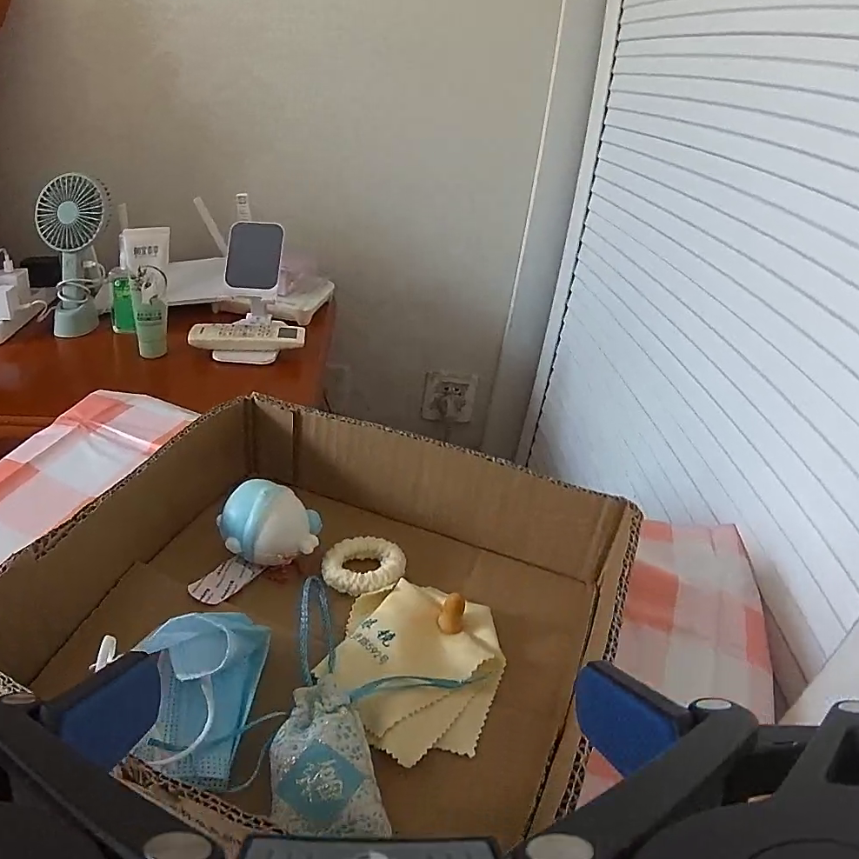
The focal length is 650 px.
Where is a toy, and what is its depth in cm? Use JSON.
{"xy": [263, 522], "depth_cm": 34.1}
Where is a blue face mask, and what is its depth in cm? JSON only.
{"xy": [210, 659], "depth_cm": 23.0}
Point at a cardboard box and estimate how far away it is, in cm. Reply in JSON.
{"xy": [539, 549], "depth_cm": 37.8}
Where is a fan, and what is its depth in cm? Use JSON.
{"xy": [70, 208], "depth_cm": 68.0}
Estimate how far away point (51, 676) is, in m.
0.287
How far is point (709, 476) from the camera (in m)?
0.497
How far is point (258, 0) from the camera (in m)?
0.672
